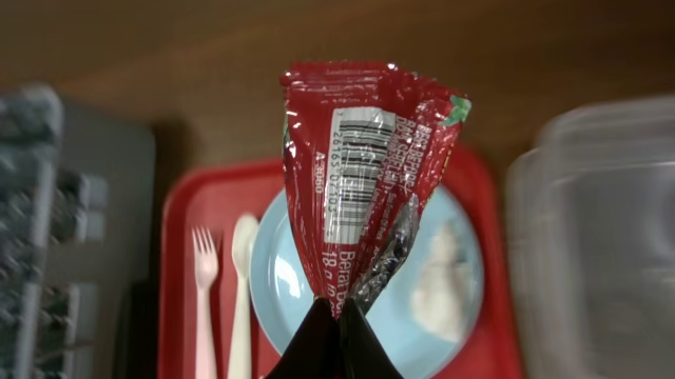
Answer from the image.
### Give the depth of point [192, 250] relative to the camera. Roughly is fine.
328 mm

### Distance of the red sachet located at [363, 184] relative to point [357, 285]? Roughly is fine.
27 mm

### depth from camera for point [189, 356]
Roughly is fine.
311 mm

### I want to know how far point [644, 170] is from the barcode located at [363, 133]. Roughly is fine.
260 mm

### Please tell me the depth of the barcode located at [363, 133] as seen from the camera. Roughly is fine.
97 mm

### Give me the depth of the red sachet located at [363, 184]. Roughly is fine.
94 mm

